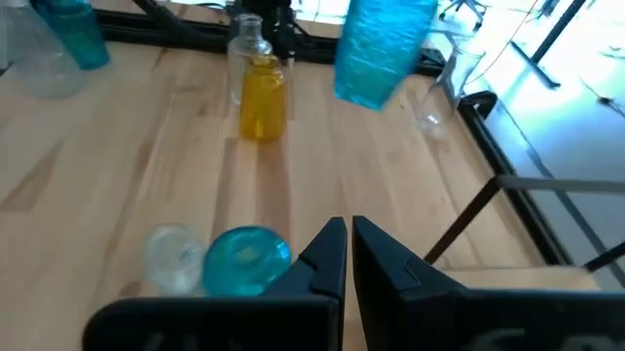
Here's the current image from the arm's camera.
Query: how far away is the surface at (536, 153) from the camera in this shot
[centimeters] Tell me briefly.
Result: It's 199.2 cm away.
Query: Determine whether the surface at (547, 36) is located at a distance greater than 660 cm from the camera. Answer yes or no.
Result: no
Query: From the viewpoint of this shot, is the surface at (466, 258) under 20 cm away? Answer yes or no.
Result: no
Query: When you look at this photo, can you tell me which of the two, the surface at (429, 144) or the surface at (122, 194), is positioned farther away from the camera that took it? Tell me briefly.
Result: The surface at (429, 144) is further away.
